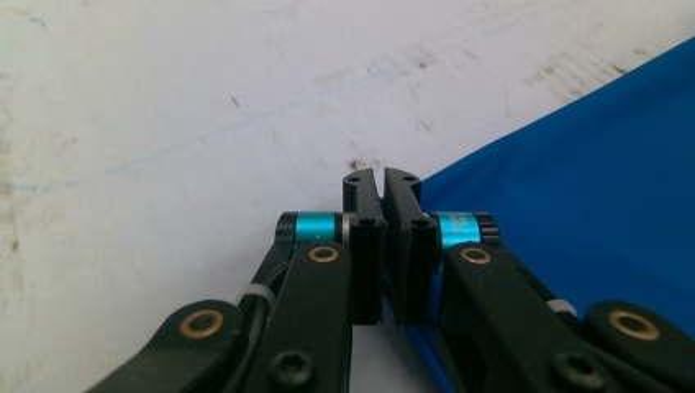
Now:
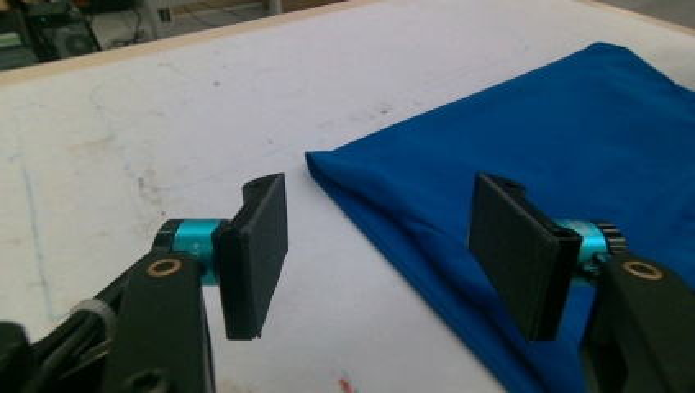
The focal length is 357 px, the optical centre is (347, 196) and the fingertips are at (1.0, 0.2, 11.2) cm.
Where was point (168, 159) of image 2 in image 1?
[41, 120]
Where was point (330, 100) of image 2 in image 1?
[339, 34]
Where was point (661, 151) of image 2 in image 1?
out of view
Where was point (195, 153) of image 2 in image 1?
[99, 112]
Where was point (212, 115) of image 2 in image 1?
[138, 37]
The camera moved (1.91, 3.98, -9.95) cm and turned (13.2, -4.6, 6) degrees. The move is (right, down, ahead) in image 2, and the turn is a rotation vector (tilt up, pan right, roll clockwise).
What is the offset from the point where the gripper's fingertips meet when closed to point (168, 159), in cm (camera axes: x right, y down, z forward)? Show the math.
Match in image 1: (41, 120)
Lens distortion: small
With the camera's turn undone = (41, 120) rotated by (-13.2, 4.6, -6) degrees = (89, 234)
Disparity in x = 89 - 168 = -79 px
Pixels from centre = 89 - 347 = -258 px
Depth = (focal length * move right - pixels from centre * move ahead) / disparity = (357 * 1.91 - (-258) * (-9.95)) / (-79) = (681.87 - 2567.1) / (-79) = -1885.23 / (-79) = 23.9 cm
Right of the camera = (x - centre x) * depth / focal length = (168 - 347) * 23.9 / 357 = -12.0 cm
Down from the camera = (y - centre y) * depth / focal length = (159 - 196) * 23.9 / 357 = -2.5 cm
Offset = (right, down, depth) - fingertips = (-12.0, -2.5, 23.9) - (1.0, 0.2, 11.2) = (-13.0, -2.7, 12.7) cm
Between the fingers? no
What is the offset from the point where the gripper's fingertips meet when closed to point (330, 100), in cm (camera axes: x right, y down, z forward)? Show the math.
Match in image 1: (339, 34)
Lens distortion: small
With the camera's turn undone = (339, 34) rotated by (-13.2, 4.6, -6) degrees = (356, 125)
Disparity in x = 356 - 330 = 26 px
Pixels from centre = 356 - 347 = 9 px
Depth = (focal length * move right - pixels from centre * move ahead) / disparity = (357 * 1.91 - 9 * (-9.95)) / 26 = (681.87 - (-89.55)) / 26 = 771.42 / 26 = 29.7 cm
Right of the camera = (x - centre x) * depth / focal length = (330 - 347) * 29.7 / 357 = -1.4 cm
Down from the camera = (y - centre y) * depth / focal length = (100 - 196) * 29.7 / 357 = -8.0 cm
Offset = (right, down, depth) - fingertips = (-1.4, -8.0, 29.7) - (1.0, 0.2, 11.2) = (-2.4, -8.2, 18.5) cm
Between the fingers? no
